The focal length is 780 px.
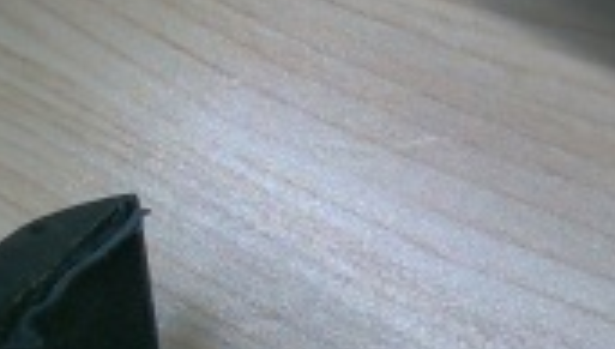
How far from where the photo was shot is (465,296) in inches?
3.86

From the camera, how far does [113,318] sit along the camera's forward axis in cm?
8.0

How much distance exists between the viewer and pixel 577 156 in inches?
4.09

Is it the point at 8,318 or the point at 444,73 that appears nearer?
the point at 8,318

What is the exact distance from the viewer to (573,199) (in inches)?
3.99

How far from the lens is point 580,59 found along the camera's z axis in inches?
4.36

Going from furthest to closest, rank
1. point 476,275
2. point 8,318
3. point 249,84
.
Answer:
point 249,84 → point 476,275 → point 8,318

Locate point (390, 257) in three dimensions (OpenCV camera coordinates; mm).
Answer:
(11, 11, 103)

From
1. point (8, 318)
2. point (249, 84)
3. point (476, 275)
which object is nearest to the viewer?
point (8, 318)

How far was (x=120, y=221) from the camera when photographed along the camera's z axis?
8.2 cm

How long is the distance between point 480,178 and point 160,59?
52 millimetres

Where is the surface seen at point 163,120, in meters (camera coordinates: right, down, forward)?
(-0.020, -0.008, 0.119)

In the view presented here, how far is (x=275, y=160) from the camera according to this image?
0.369ft

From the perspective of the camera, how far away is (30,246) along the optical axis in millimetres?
77

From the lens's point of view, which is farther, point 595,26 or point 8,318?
point 595,26

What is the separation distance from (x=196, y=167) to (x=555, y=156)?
0.165ft

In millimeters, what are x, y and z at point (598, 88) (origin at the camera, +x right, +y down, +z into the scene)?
(42, -13, 108)

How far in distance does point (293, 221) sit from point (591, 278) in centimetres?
4.0

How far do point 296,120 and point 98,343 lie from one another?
48 mm

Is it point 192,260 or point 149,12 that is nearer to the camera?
point 192,260

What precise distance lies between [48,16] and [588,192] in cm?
8.7

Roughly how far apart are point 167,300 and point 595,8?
0.245ft

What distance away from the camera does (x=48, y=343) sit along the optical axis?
0.071 m
